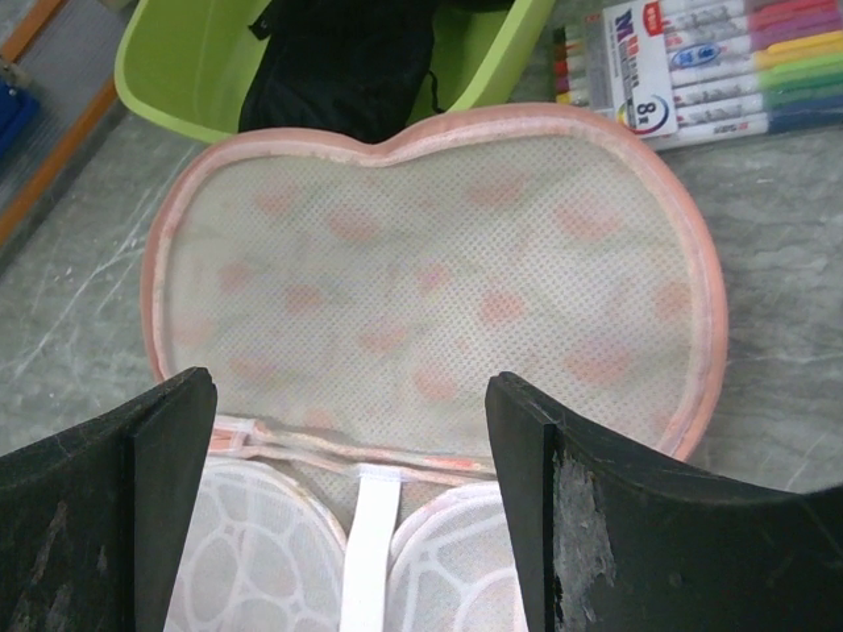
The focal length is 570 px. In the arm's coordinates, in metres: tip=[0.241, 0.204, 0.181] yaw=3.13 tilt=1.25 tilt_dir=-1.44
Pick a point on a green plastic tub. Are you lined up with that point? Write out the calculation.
Green plastic tub: at (187, 55)
Spot straight below the gripper: (485, 455)
Gap right in the picture ≈ -0.192 m
Gap up in the picture ≈ 0.291 m
Picture right, in the arm's axes = (cos(yaw), sin(yaw)) = (cos(3.13), sin(3.13)) = (-1.000, 0.012)
Picture up, in the arm's axes = (-sin(yaw), cos(yaw)) = (-0.012, -1.000)
Move = gap right × picture right + gap up × picture up = -0.192 × (-1.000, 0.012) + 0.291 × (-0.012, -1.000) = (0.189, -0.293) m
Goal = tip + move = (0.241, 0.204) + (0.189, -0.293) = (0.430, -0.089) m
Distance to move = √(0.189² + (-0.293)²) = 0.349 m
Lined up (within 0.02 m)? 0.349 ≥ 0.02, so no
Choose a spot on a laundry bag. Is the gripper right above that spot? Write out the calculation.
Laundry bag: at (374, 273)
Spot straight below the gripper: (485, 455)
Gap right in the picture ≈ -0.047 m
Gap up in the picture ≈ 0.095 m
Picture right, in the arm's axes = (cos(yaw), sin(yaw)) = (cos(3.13), sin(3.13)) = (-1.000, 0.012)
Picture up, in the arm's axes = (-sin(yaw), cos(yaw)) = (-0.012, -1.000)
Move = gap right × picture right + gap up × picture up = -0.047 × (-1.000, 0.012) + 0.095 × (-0.012, -1.000) = (0.046, -0.096) m
Goal = tip + move = (0.241, 0.204) + (0.046, -0.096) = (0.287, 0.108) m
Distance to move = √(0.046² + (-0.096)²) = 0.106 m
Lined up (within 0.02 m)? 0.106 ≥ 0.02, so no
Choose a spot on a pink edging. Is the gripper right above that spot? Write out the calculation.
Pink edging: at (510, 121)
Spot straight below the gripper: (485, 455)
Gap right in the picture ≈ 0.038 m
Gap up in the picture ≈ 0.136 m
Picture right, in the arm's axes = (cos(yaw), sin(yaw)) = (cos(3.13), sin(3.13)) = (-1.000, 0.012)
Picture up, in the arm's axes = (-sin(yaw), cos(yaw)) = (-0.012, -1.000)
Move = gap right × picture right + gap up × picture up = 0.038 × (-1.000, 0.012) + 0.136 × (-0.012, -1.000) = (-0.040, -0.136) m
Goal = tip + move = (0.241, 0.204) + (-0.040, -0.136) = (0.201, 0.068) m
Distance to move = √((-0.040)² + (-0.136)²) = 0.142 m
Lined up (within 0.02 m)? 0.142 ≥ 0.02, so no
